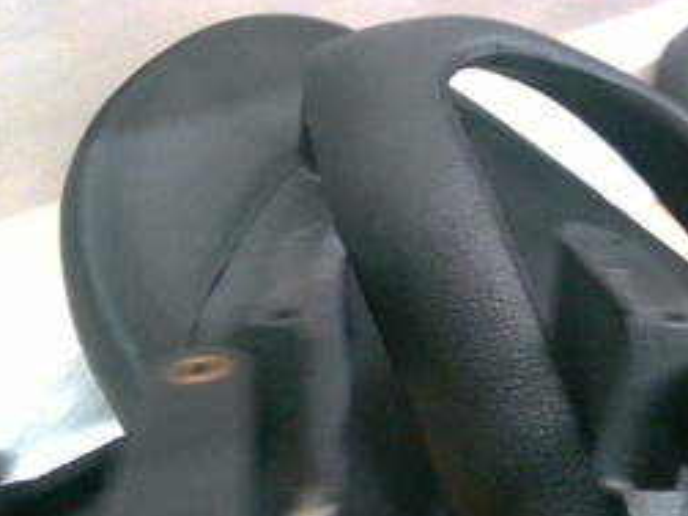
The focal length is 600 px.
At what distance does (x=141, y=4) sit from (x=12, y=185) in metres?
0.09

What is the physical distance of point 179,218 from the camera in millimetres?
180

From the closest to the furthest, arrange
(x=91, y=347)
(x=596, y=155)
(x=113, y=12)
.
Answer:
(x=91, y=347)
(x=596, y=155)
(x=113, y=12)

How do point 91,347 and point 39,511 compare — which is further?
point 91,347

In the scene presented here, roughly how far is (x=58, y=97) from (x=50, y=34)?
3.6cm

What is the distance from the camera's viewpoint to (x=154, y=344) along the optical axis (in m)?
0.15

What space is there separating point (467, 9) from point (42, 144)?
0.16 meters

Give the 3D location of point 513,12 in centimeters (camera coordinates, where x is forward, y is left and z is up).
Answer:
(23.4, -6.9, 9.9)

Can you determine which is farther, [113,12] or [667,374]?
[113,12]

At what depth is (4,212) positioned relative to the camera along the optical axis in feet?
0.59

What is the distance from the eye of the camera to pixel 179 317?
15.8 centimetres

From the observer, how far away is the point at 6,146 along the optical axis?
0.20 metres

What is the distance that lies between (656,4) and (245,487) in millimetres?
263

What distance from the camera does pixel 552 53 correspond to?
0.547ft

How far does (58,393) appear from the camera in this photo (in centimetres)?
14.7

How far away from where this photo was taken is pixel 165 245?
17.5cm

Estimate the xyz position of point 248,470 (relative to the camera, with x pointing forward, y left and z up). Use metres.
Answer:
(0.057, 0.009, -0.020)

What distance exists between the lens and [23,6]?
236mm

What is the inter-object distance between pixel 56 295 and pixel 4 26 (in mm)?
125

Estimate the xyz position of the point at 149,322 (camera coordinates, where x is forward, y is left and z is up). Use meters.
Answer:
(0.155, 0.049, -0.016)

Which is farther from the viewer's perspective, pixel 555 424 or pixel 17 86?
pixel 17 86

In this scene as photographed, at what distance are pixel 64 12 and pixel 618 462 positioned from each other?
0.24 m

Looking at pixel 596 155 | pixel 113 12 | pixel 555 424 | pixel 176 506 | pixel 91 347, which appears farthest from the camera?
pixel 113 12
